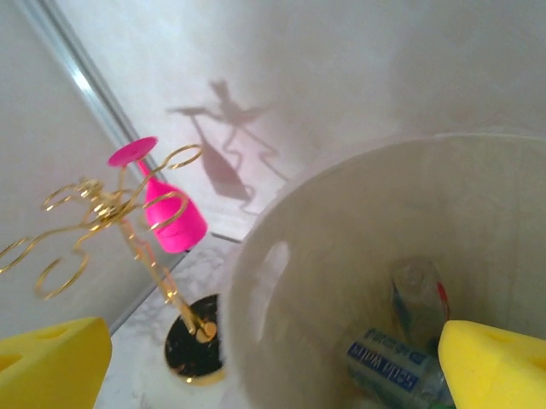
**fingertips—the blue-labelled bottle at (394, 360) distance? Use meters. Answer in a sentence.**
Distance from the claw tips to the blue-labelled bottle at (394, 360) is estimated at 0.281 m.

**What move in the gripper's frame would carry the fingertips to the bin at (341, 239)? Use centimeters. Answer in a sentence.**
In the end effector's own frame, reaching the bin at (341, 239) takes a move of 6.1 cm to the right, 8.5 cm down and 20.1 cm forward.

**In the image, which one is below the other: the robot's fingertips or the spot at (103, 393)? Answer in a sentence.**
In the image, the spot at (103, 393) is below the robot's fingertips.

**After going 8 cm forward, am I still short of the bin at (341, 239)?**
yes

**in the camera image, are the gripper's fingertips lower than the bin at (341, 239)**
Yes.

